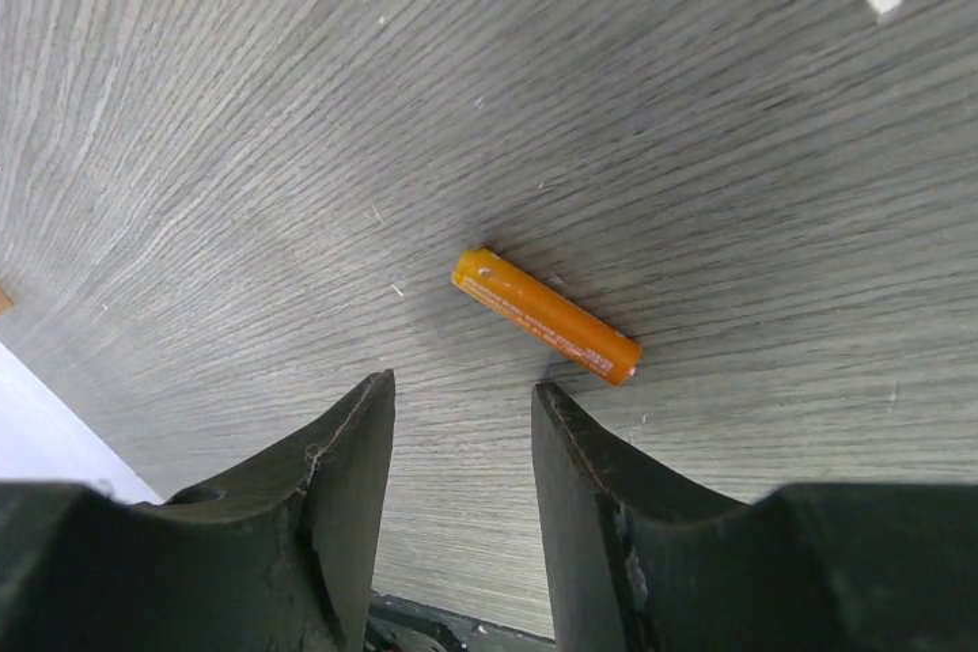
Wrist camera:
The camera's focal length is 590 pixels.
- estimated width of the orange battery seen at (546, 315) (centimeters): 1.0
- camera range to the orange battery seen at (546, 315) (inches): 4.9
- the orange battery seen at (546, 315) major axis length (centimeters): 4.5
